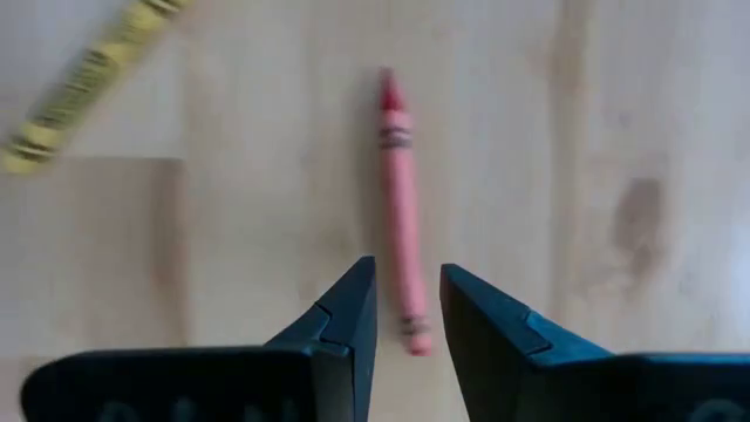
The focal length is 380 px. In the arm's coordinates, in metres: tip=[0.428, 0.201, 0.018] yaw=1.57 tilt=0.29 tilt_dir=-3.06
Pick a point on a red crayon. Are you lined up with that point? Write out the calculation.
Red crayon: at (402, 211)
Spot straight below the gripper: (415, 262)
Offset right in the image ≈ -0.005 m
Offset up in the image ≈ 0.018 m
Image right, in the arm's axes = (cos(yaw), sin(yaw)) = (cos(1.57), sin(1.57)) = (0.001, 1.000)
Image up, in the arm's axes = (-sin(yaw), cos(yaw)) = (-1.000, 0.001)
Move = offset right × image right + offset up × image up = -0.005 × (0.001, 1.000) + 0.018 × (-1.000, 0.001) = (-0.018, -0.005) m
New position = tip + move = (0.428, 0.201) + (-0.018, -0.005) = (0.410, 0.196) m
Length of the move = √((-0.018)² + (-0.005)²) = 0.019 m
Lined up (within 0.02 m)? 0.019 < 0.02, so yes
